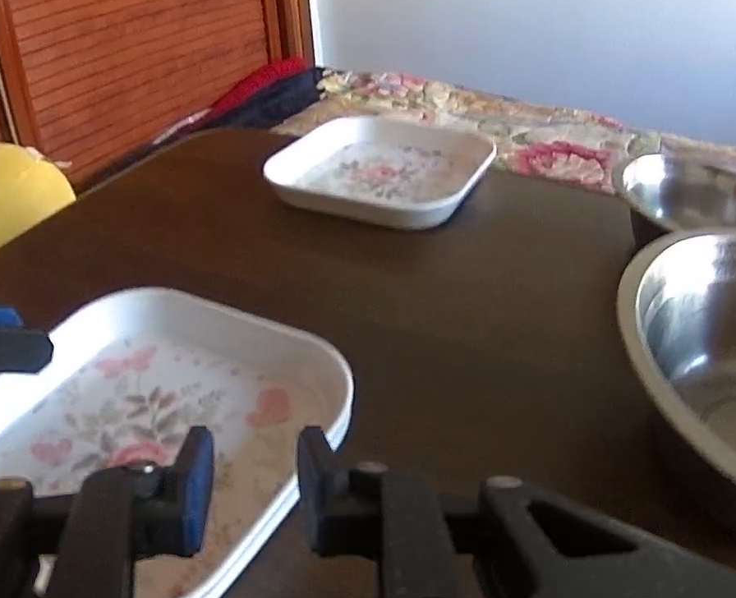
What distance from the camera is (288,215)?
412mm

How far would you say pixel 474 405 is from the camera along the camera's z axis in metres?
0.263

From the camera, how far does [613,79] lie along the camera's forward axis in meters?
1.909

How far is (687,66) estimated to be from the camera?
1.747 metres

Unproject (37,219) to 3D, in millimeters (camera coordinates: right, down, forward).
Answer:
(-422, -104, 697)

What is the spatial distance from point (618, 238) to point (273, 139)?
1.043 feet

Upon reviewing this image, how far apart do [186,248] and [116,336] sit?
11.1 cm

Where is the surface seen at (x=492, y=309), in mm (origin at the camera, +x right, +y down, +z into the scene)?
(66, 5, 319)

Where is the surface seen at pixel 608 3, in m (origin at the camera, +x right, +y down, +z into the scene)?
(0.854, -0.976, 1.774)

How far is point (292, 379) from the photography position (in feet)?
0.842

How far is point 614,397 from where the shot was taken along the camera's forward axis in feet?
0.866

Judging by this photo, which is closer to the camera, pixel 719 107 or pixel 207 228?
pixel 207 228

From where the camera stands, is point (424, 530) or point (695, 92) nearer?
point (424, 530)

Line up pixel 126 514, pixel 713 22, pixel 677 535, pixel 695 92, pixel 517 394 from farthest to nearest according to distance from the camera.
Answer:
1. pixel 695 92
2. pixel 713 22
3. pixel 517 394
4. pixel 677 535
5. pixel 126 514

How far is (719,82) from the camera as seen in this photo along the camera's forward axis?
1716 mm

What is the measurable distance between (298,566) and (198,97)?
3.783ft

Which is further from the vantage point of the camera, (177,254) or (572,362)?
(177,254)

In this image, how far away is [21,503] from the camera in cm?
7.5

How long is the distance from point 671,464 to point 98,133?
1026 mm

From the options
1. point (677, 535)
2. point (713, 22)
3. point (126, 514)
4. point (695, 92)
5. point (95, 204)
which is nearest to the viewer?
point (126, 514)

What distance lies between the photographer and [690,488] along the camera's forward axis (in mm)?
208

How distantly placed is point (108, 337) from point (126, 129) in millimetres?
881

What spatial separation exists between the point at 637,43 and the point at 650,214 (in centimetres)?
186.0
